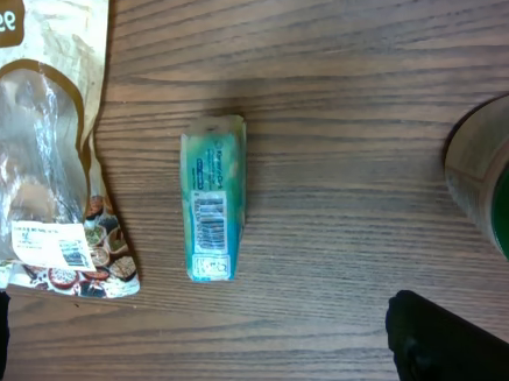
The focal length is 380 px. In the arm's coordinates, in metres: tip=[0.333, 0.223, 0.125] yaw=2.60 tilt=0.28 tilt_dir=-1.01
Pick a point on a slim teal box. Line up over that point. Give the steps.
Slim teal box: pixel (213, 204)
Where the gripper would land: (266, 164)
Gap right in the picture ≈ -0.018 m
Gap up in the picture ≈ -0.006 m
Picture right, in the arm's axes = (cos(yaw), sin(yaw)) = (cos(2.60), sin(2.60)) = (-0.857, 0.516)
Picture up, in the arm's axes = (-sin(yaw), cos(yaw)) = (-0.516, -0.857)
Move = gap right · picture right + gap up · picture up = -0.018 · (-0.857, 0.516) + (-0.006) · (-0.516, -0.857) = (0.019, -0.004) m
Goal = tip + move = (0.333, 0.223) + (0.019, -0.004) = (0.352, 0.219) m
Length of the move = √(0.019² + (-0.004)²) = 0.019 m
Lined up before the move (within 0.02 m)? 0.019 < 0.02, so yes
